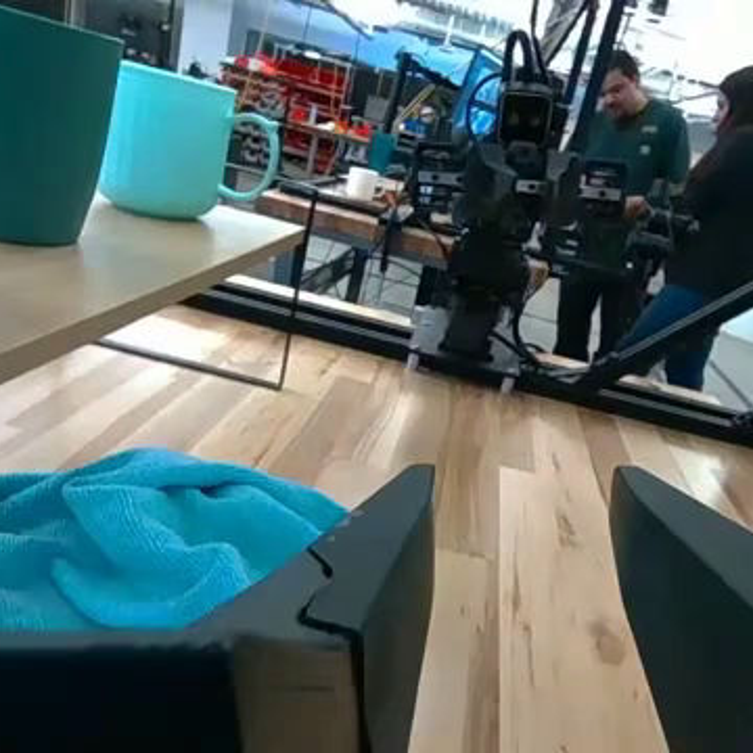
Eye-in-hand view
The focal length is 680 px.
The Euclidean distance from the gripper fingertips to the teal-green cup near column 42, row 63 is 31cm.
